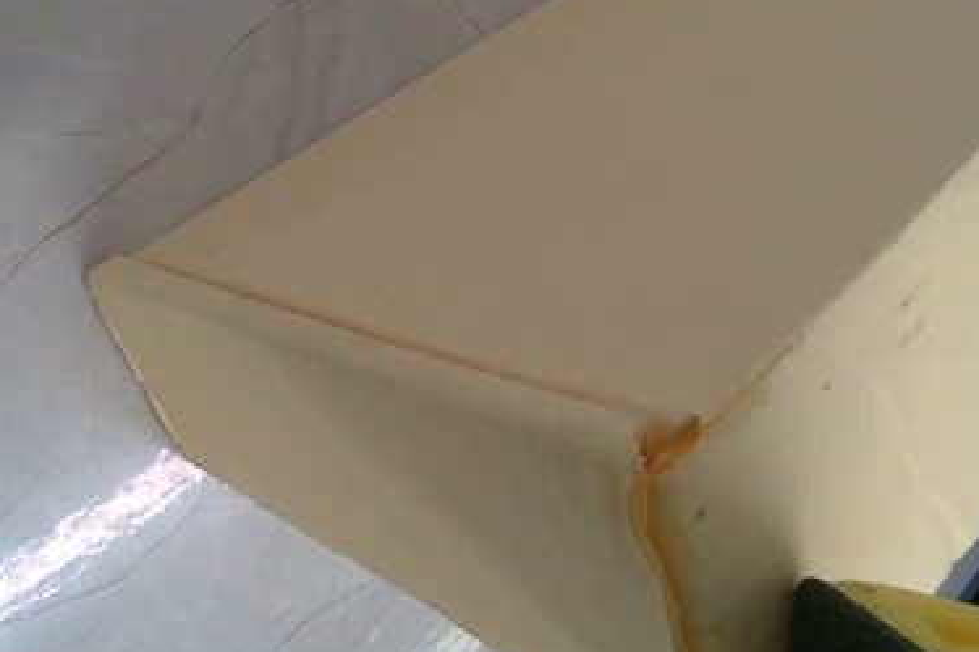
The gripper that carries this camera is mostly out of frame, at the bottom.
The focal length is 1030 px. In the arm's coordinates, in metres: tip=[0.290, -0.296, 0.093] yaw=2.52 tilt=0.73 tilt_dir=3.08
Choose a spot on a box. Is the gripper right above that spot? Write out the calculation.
Box: pixel (637, 271)
Spot straight below the gripper: (52, 446)
Error right in the image: about 0.027 m
Error up in the image: about 0.031 m
Image right, in the arm's axes = (cos(yaw), sin(yaw)) = (cos(2.52), sin(2.52)) = (-0.813, 0.582)
Image up, in the arm's axes = (-sin(yaw), cos(yaw)) = (-0.582, -0.813)
Move = error right * image right + error up * image up = 0.027 * (-0.813, 0.582) + 0.031 * (-0.582, -0.813) = (-0.040, -0.009) m
New position = tip + move = (0.290, -0.296) + (-0.040, -0.009) = (0.250, -0.305) m
Distance to move = sqrt((-0.040)^2 + (-0.009)^2) = 0.041 m
Lined up (within 0.02 m)? 0.041 >= 0.02, so no
